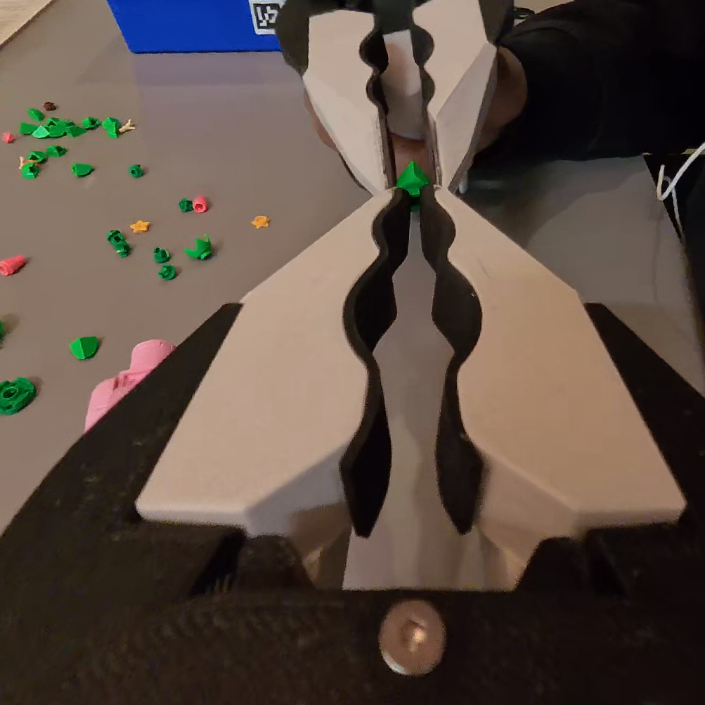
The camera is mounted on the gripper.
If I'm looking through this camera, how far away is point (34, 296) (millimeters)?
The camera is separated from point (34, 296) by 304 mm.

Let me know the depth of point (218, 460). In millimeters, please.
The distance from the camera to point (218, 460) is 76 mm.

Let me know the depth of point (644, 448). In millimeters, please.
From where the picture was taken, point (644, 448) is about 71 mm away.

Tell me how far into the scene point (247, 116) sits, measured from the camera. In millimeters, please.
Point (247, 116) has a depth from the camera of 404 mm.

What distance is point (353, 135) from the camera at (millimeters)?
The camera is separated from point (353, 135) by 158 mm.

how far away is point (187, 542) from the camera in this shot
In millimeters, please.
The distance from the camera to point (187, 542) is 69 mm.

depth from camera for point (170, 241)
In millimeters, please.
The camera sees point (170, 241) at a depth of 322 mm.

